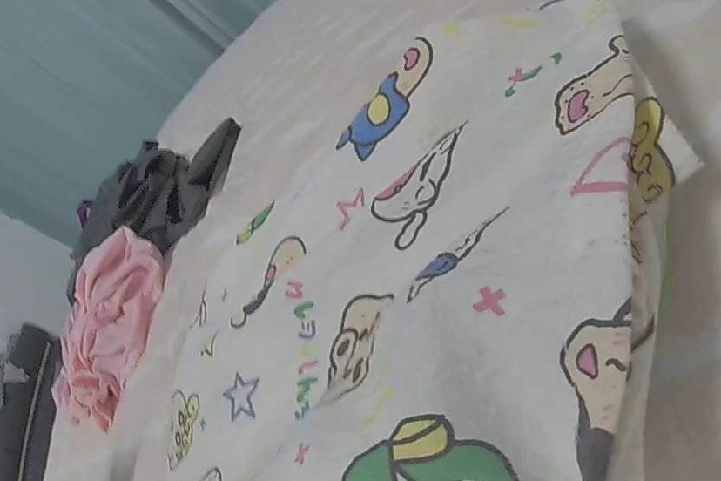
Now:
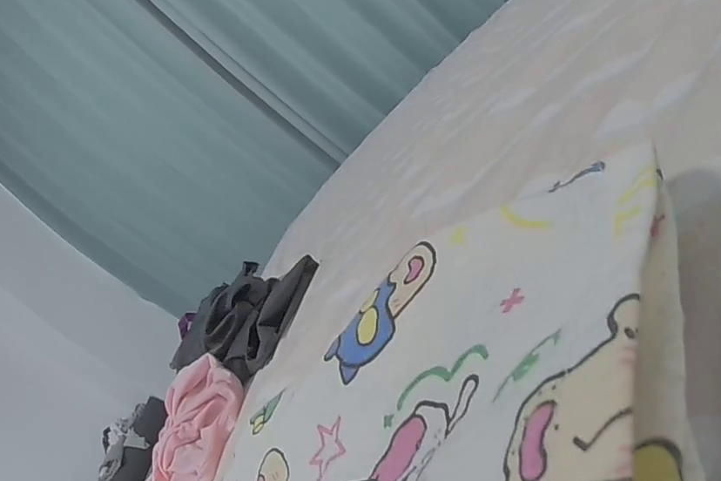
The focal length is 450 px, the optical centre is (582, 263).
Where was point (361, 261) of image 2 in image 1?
[310, 107]
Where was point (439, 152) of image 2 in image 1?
[386, 10]
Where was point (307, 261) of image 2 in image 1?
[229, 125]
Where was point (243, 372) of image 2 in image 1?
[163, 241]
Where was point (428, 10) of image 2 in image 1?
out of view
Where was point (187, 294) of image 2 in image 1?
[56, 206]
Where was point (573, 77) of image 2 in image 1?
out of view
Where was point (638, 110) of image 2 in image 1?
out of view
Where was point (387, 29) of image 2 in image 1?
out of view
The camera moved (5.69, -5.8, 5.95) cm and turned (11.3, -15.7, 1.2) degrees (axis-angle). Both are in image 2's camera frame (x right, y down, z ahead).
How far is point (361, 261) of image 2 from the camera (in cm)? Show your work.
In image 1: (310, 107)
Lens distortion: too large to triangulate
Depth ≈ 38.3 cm
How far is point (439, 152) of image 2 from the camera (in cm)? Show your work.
In image 1: (386, 10)
Lens distortion: too large to triangulate
Depth ≈ 42.1 cm
